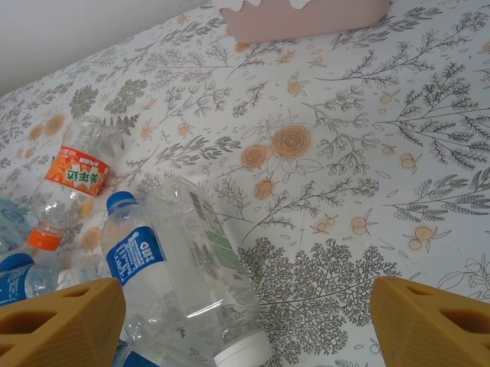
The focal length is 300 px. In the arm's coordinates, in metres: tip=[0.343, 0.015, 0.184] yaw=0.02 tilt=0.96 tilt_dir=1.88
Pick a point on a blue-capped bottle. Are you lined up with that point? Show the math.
Blue-capped bottle: pixel (132, 248)
Where the gripper would land if lowered vertically: (328, 311)
Gap right in the picture ≈ -0.149 m
Gap up in the picture ≈ 0.051 m
Picture right, in the arm's axes = (cos(yaw), sin(yaw)) = (cos(0.02), sin(0.02)) = (1.000, 0.020)
Picture up, in the arm's axes = (-sin(yaw), cos(yaw)) = (-0.020, 1.000)
Move = gap right · picture right + gap up · picture up = -0.149 · (1.000, 0.020) + 0.051 · (-0.020, 1.000) = (-0.150, 0.048) m
Goal = tip + move = (0.343, 0.015) + (-0.150, 0.048) = (0.193, 0.063) m
Length of the move = √((-0.150)² + 0.048²) = 0.157 m
Lined up (within 0.02 m)? 0.157 ≥ 0.02, so no
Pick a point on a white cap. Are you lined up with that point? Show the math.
White cap: pixel (250, 352)
Where the gripper would land if lowered vertically: (328, 311)
Gap right in the picture ≈ -0.048 m
Gap up in the picture ≈ -0.025 m
Picture right, in the arm's axes = (cos(yaw), sin(yaw)) = (cos(0.02), sin(0.02)) = (1.000, 0.020)
Picture up, in the arm's axes = (-sin(yaw), cos(yaw)) = (-0.020, 1.000)
Move = gap right · picture right + gap up · picture up = -0.048 · (1.000, 0.020) + (-0.025) · (-0.020, 1.000) = (-0.048, -0.026) m
Goal = tip + move = (0.343, 0.015) + (-0.048, -0.026) = (0.295, -0.011) m
Length of the move = √((-0.048)² + (-0.026)²) = 0.055 m
Lined up (within 0.02 m)? 0.055 ≥ 0.02, so no
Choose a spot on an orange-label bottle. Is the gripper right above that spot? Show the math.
Orange-label bottle: pixel (75, 170)
Where the gripper would land if lowered vertically: (328, 311)
Gap right in the picture ≈ -0.248 m
Gap up in the picture ≈ 0.147 m
Picture right, in the arm's axes = (cos(yaw), sin(yaw)) = (cos(0.02), sin(0.02)) = (1.000, 0.020)
Picture up, in the arm's axes = (-sin(yaw), cos(yaw)) = (-0.020, 1.000)
Move = gap right · picture right + gap up · picture up = -0.248 · (1.000, 0.020) + 0.147 · (-0.020, 1.000) = (-0.251, 0.142) m
Goal = tip + move = (0.343, 0.015) + (-0.251, 0.142) = (0.092, 0.157) m
Length of the move = √((-0.251)² + 0.142²) = 0.288 m
Lined up (within 0.02 m)? 0.288 ≥ 0.02, so no
